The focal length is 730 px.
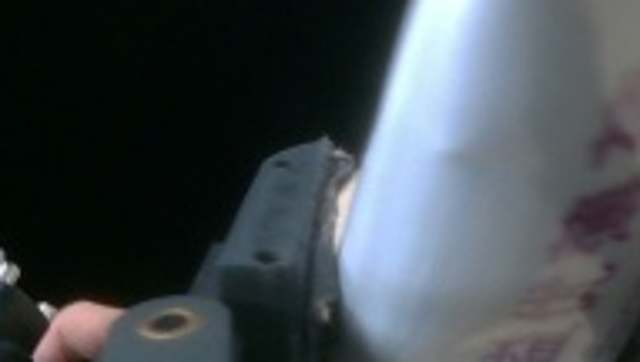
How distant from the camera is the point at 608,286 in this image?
6.9 centimetres

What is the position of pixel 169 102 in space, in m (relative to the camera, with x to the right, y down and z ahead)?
(-0.160, -0.085, 0.799)

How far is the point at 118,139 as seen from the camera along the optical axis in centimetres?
78.3

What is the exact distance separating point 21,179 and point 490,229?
753mm

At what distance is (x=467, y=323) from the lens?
7.1 cm

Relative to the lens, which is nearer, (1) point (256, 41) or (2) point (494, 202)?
(2) point (494, 202)

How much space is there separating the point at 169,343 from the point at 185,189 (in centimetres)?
76.4

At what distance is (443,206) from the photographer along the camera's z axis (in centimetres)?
6.4

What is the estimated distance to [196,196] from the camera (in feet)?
2.712

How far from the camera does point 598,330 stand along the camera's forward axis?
7.3 centimetres

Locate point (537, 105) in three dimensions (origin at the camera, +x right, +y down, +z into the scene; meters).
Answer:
(0.017, -0.006, 0.056)

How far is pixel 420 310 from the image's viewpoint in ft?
0.235

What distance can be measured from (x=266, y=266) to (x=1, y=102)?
2.393 feet

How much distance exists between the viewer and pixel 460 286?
0.224 ft

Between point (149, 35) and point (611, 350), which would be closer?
point (611, 350)

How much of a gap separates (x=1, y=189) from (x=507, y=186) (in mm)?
758

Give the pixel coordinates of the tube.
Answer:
(567, 85)
